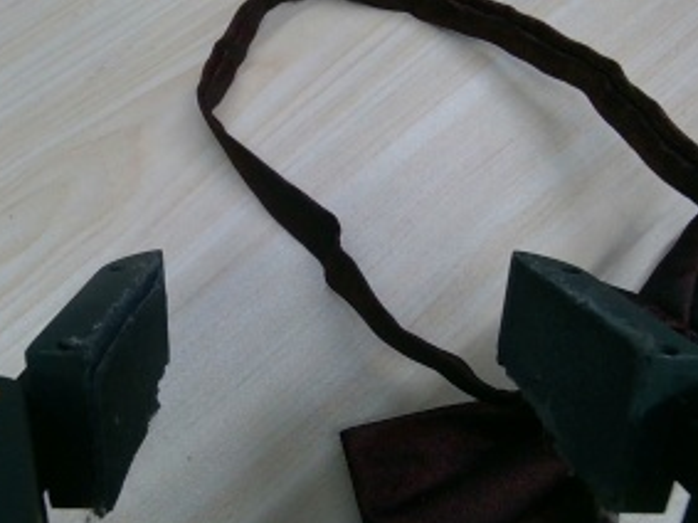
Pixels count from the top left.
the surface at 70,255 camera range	15 centimeters.
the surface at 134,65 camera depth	18 centimeters.
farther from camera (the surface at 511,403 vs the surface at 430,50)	The surface at 430,50.
